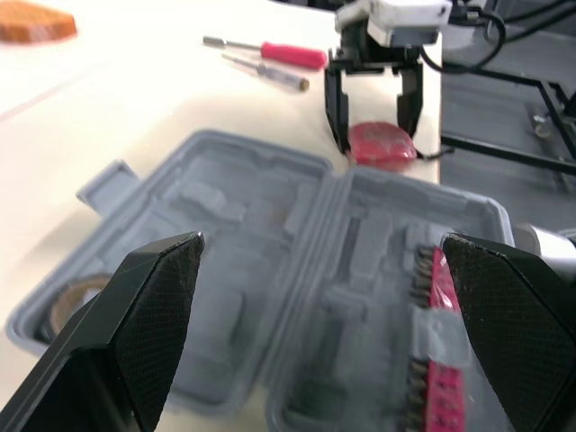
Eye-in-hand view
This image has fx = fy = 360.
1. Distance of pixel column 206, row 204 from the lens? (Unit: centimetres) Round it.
Estimated at 24 centimetres.
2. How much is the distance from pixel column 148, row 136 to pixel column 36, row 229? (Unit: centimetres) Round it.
approx 12 centimetres
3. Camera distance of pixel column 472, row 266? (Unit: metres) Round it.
0.09 metres or so.
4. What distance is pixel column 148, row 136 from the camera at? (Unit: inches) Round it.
Its depth is about 12 inches.
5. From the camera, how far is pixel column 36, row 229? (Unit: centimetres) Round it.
I'd estimate 23 centimetres.
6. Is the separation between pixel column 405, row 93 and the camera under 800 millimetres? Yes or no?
Yes
